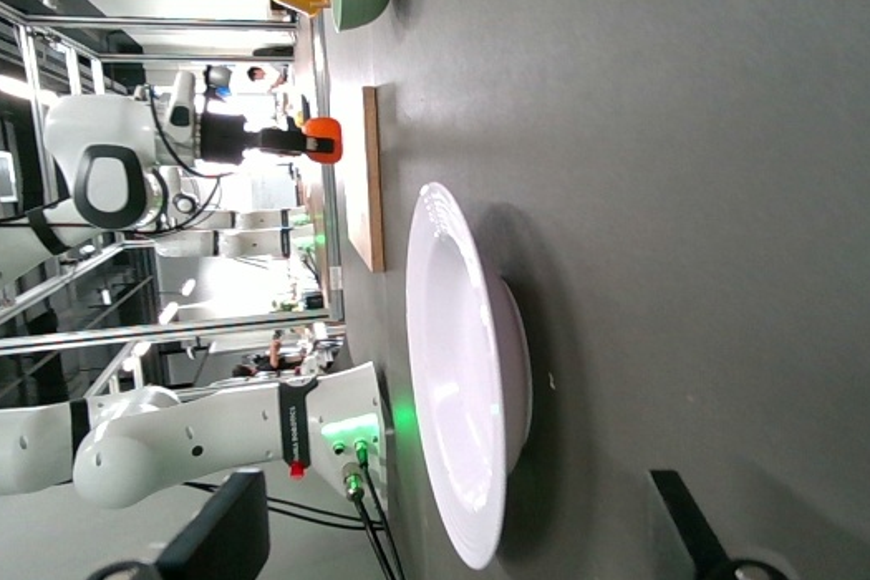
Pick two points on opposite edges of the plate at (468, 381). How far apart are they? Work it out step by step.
True size ≈ 17.9 cm
Edges: (453, 195), (488, 562)
Size in the image = √((488 - 453)² + (562 - 195)²) = 369 px
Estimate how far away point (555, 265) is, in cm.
29.5
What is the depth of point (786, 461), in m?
0.163
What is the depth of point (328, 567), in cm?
87.7
